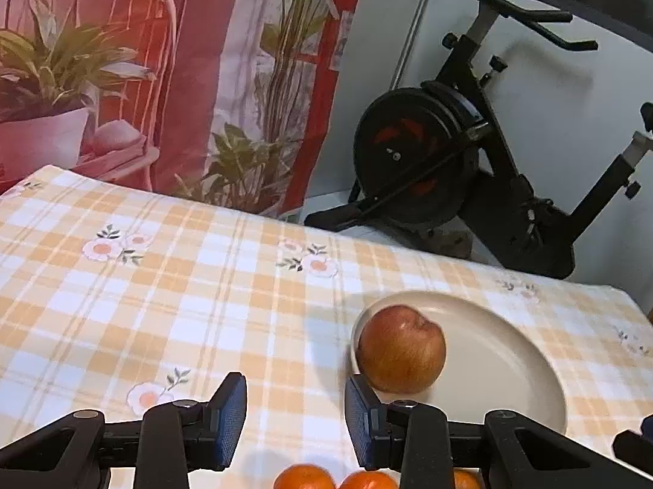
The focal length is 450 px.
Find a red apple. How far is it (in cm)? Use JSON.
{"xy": [401, 349], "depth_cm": 30.2}
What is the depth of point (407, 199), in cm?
146.6
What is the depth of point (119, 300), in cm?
35.1
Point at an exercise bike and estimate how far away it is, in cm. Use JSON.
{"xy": [417, 142], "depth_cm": 135.3}
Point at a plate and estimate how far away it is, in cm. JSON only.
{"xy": [495, 368], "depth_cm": 37.3}
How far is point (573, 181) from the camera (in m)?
1.262
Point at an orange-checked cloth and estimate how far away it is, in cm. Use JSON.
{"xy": [79, 292], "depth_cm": 34.6}
